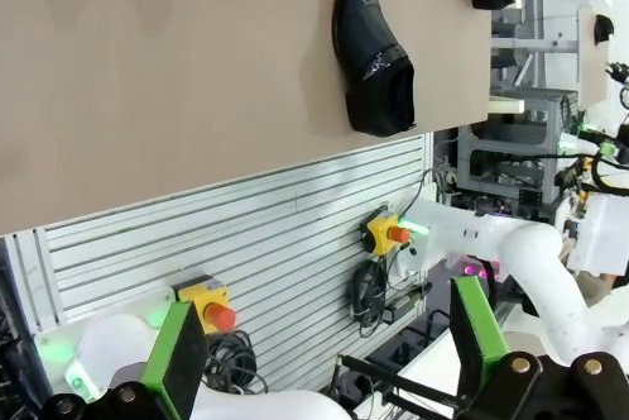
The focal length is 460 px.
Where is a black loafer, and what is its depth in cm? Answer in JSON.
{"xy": [377, 67], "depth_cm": 67.3}
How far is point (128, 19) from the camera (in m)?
0.45
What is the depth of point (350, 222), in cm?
102.8
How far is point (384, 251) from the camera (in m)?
1.03
